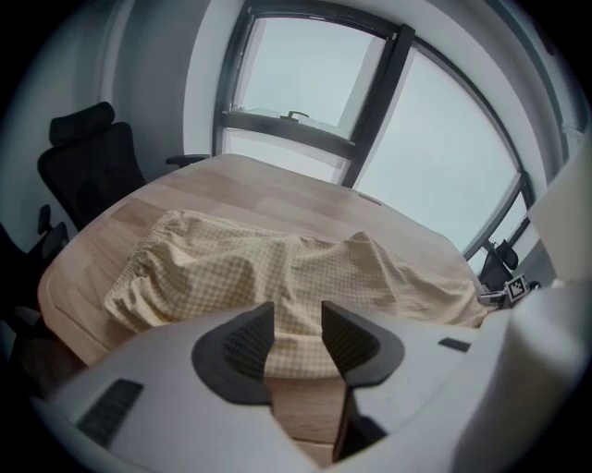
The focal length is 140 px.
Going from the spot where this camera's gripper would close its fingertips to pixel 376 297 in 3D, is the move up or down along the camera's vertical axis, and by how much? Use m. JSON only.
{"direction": "down", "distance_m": 0.036}

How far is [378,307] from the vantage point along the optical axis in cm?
16.6

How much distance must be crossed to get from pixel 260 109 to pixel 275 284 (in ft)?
3.41

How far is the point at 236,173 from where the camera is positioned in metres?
0.40

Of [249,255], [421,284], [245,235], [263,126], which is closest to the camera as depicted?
[249,255]

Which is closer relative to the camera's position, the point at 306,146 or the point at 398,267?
the point at 398,267

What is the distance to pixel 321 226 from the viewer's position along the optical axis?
30.5 centimetres

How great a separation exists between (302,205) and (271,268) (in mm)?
231

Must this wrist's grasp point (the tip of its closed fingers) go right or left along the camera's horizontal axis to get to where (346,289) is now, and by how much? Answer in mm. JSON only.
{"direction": "right", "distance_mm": 59}

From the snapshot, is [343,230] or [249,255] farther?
[343,230]

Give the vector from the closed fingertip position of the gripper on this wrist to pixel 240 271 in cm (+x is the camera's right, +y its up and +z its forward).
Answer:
(-6.5, 1.7, 2.3)

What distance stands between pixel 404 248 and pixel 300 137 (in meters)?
0.79

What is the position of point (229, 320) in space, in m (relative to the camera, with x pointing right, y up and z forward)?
(-0.037, -0.046, 0.065)

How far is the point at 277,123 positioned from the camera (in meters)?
0.69

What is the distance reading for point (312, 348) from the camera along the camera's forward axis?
0.12 metres

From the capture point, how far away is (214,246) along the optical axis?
0.15m

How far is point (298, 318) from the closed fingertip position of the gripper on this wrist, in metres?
0.04

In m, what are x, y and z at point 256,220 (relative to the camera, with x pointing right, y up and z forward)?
(-0.078, 0.030, 0.261)

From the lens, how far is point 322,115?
671 mm

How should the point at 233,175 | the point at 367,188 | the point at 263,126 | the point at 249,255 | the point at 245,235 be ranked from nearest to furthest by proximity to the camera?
the point at 249,255 < the point at 245,235 < the point at 233,175 < the point at 263,126 < the point at 367,188

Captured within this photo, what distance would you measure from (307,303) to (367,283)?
3.85 inches

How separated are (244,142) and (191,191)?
76.0 centimetres

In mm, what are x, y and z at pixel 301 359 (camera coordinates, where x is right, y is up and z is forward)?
(4, -119, 107)

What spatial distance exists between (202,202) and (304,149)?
2.451 feet

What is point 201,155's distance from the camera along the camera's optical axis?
0.47 m

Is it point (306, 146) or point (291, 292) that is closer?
point (291, 292)

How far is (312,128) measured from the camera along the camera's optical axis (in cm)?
68.3
